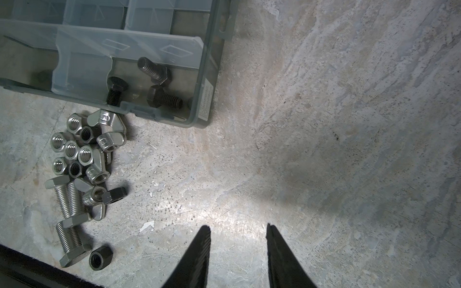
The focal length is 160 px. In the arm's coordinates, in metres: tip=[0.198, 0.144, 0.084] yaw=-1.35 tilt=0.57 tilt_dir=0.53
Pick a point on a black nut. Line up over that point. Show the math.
Black nut: at (101, 255)
Where the gripper would land: (249, 198)
Gap right in the image ≈ -0.174 m
Gap up in the image ≈ -0.066 m
Image right, in the arm's axes = (cos(yaw), sin(yaw)) = (cos(-1.35), sin(-1.35)) = (0.219, -0.976)
Image up, in the arm's axes = (-sin(yaw), cos(yaw)) = (0.976, 0.219)
Move = gap right × image right + gap up × image up = -0.174 × (0.219, -0.976) + (-0.066) × (0.976, 0.219) = (-0.103, 0.155) m
Target = tip + move = (0.198, 0.144) + (-0.103, 0.155) = (0.095, 0.299) m
Distance to move = √((-0.103)² + 0.155²) = 0.186 m
Lined up before the move (within 0.02 m)? 0.186 ≥ 0.02, so no
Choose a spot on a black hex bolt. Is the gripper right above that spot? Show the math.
Black hex bolt: at (159, 98)
Where the gripper would land: (249, 198)
Gap right in the image ≈ -0.095 m
Gap up in the image ≈ 0.101 m
Image right, in the arm's axes = (cos(yaw), sin(yaw)) = (cos(-1.35), sin(-1.35)) = (0.219, -0.976)
Image up, in the arm's axes = (-sin(yaw), cos(yaw)) = (0.976, 0.219)
Move = gap right × image right + gap up × image up = -0.095 × (0.219, -0.976) + 0.101 × (0.976, 0.219) = (0.078, 0.115) m
Target = tip + move = (0.198, 0.144) + (0.078, 0.115) = (0.276, 0.259) m
Distance to move = √(0.078² + 0.115²) = 0.139 m
Lined up (within 0.02 m)? 0.139 ≥ 0.02, so no
